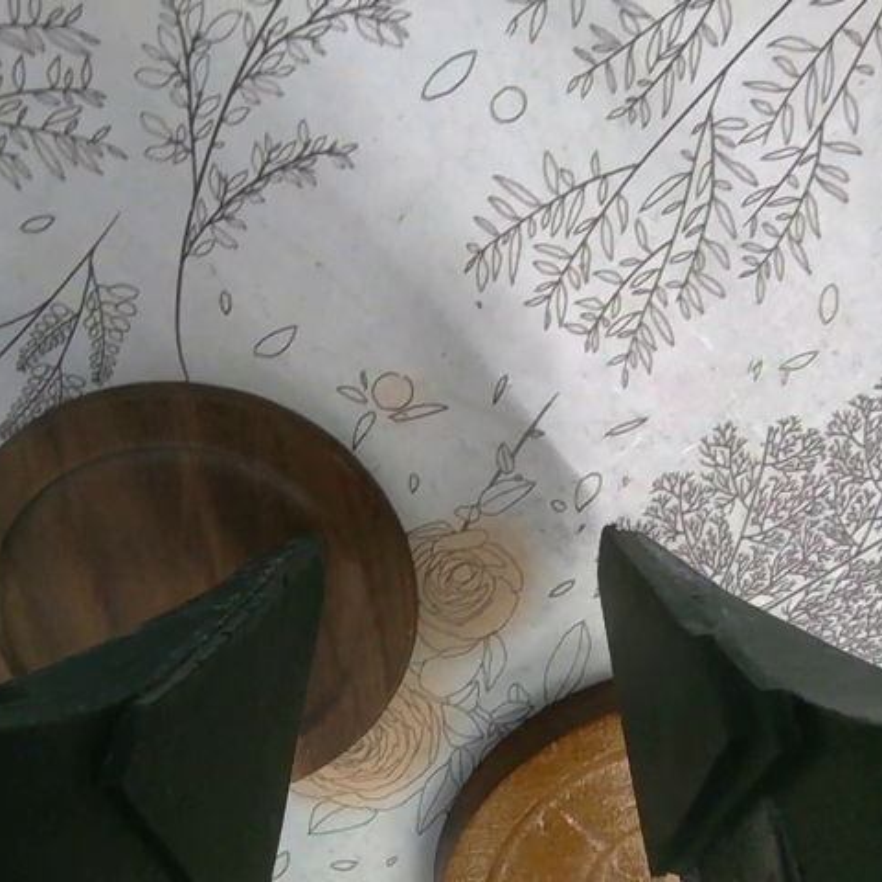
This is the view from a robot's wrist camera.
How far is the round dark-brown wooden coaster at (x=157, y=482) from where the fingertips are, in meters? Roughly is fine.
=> About 0.06 m from the round dark-brown wooden coaster at (x=157, y=482).
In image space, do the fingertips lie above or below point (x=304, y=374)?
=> The fingertips appear below point (x=304, y=374) in the photo.
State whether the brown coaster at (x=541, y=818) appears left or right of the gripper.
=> From what I can see, right.
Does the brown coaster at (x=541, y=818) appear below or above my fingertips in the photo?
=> In the photo, the brown coaster at (x=541, y=818) is below the fingertips.
